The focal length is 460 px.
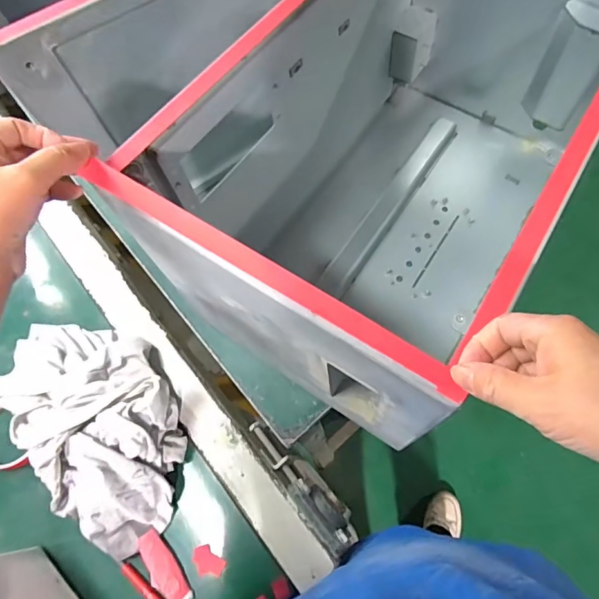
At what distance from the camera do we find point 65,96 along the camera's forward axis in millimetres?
487

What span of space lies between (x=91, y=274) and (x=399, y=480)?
867mm

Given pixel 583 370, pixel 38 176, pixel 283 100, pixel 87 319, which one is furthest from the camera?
pixel 87 319

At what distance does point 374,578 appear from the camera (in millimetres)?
391

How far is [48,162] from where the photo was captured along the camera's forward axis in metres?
0.28

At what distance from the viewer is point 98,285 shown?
0.66 metres

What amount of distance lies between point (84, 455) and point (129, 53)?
0.42 meters

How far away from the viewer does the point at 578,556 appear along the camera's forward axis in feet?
3.84

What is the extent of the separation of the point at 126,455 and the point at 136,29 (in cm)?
44.3

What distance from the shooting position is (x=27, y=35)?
42.3cm

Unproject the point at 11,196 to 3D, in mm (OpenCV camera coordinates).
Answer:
(-156, -58, 267)

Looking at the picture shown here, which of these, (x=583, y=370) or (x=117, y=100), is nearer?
(x=583, y=370)

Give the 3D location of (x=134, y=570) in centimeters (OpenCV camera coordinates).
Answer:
(-17.2, 28.7, 53.0)

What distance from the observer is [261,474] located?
0.54 meters

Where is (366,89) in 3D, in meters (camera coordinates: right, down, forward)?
(0.103, -0.316, 0.658)

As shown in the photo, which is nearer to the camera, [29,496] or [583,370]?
[583,370]

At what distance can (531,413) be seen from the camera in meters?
0.21

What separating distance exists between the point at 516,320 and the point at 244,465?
0.40m

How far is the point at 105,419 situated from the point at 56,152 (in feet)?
1.03

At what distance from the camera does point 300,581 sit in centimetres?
50.1

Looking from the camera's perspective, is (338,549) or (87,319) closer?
(338,549)

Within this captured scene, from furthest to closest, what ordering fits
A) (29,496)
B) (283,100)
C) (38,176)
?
(29,496), (283,100), (38,176)

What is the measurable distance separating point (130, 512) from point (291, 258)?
1.150ft
